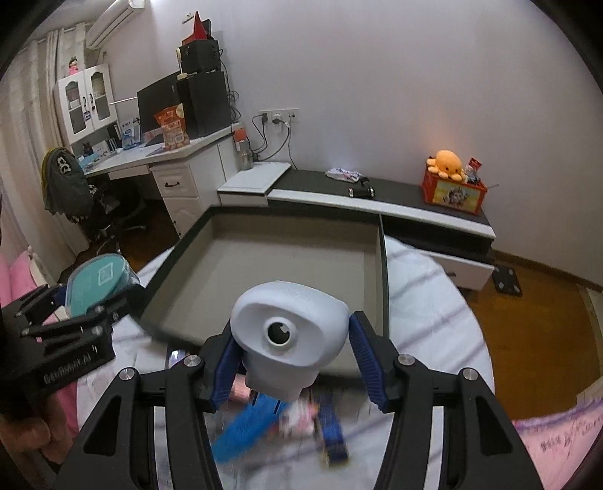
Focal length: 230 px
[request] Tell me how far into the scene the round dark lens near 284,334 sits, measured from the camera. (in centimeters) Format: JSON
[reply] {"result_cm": 8.6}
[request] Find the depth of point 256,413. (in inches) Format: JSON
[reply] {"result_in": 6.2}
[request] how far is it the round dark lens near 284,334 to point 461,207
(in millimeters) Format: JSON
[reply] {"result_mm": 1236}
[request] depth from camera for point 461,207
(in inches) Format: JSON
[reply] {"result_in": 37.3}
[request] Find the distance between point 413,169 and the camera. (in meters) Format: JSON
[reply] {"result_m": 1.121}
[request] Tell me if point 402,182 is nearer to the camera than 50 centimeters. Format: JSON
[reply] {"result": false}
